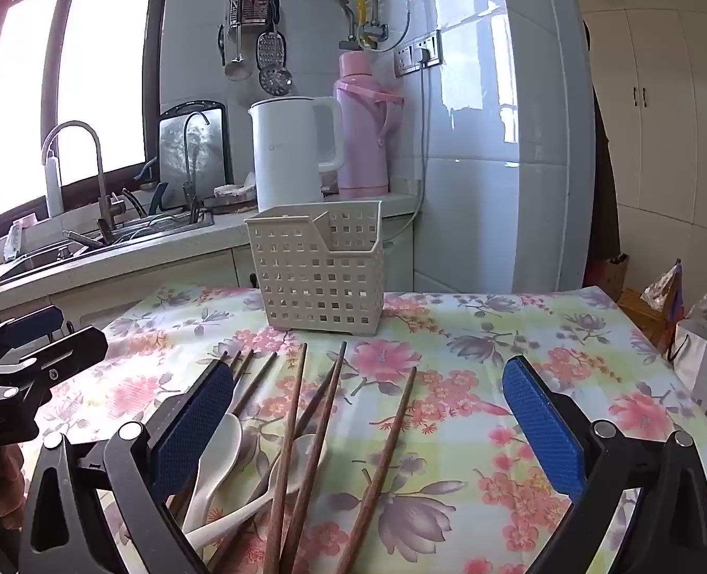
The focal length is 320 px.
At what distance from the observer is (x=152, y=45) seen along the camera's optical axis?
0.80m

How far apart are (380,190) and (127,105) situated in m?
1.07

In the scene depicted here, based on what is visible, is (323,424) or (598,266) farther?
(598,266)

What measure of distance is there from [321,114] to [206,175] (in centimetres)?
52.4

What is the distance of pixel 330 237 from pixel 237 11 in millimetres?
902

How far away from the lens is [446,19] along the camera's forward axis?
497 mm

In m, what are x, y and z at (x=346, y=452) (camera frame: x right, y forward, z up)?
(-0.006, 0.234, -0.132)

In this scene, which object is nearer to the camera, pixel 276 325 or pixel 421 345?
pixel 421 345

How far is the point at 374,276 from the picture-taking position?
353 millimetres

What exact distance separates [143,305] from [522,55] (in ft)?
2.74

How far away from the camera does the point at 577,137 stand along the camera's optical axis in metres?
0.52

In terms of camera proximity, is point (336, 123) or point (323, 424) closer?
point (323, 424)

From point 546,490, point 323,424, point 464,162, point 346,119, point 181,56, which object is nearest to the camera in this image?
point 546,490

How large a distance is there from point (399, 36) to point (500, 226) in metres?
0.56

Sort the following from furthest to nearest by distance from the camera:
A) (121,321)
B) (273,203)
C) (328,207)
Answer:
(273,203) > (121,321) > (328,207)

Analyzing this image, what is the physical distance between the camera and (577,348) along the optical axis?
1.017 feet

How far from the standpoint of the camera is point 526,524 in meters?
0.15

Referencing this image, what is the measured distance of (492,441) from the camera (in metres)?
0.22

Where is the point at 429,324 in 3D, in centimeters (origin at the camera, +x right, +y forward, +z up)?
(9.6, 40.1, -4.8)

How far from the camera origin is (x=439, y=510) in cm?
17.6

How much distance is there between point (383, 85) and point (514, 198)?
0.51 m

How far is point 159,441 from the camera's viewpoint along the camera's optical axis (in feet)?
0.21

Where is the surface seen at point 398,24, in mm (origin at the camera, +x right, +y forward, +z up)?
(108, 629, 679)
